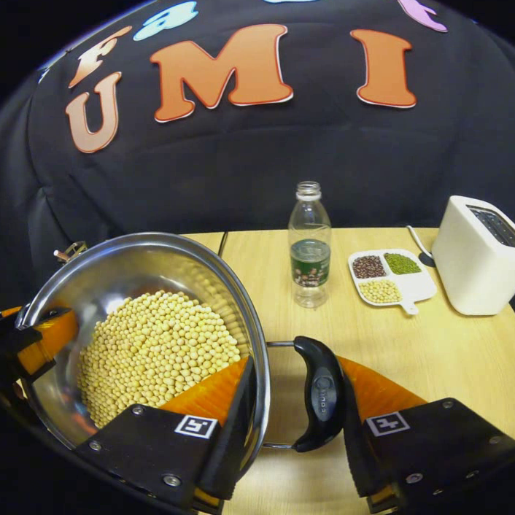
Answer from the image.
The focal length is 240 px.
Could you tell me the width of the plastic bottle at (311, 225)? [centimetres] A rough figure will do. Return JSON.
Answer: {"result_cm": 5}
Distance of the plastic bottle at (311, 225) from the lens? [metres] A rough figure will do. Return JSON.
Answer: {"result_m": 0.29}
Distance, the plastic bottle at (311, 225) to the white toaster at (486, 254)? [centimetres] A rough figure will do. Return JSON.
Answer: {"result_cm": 26}
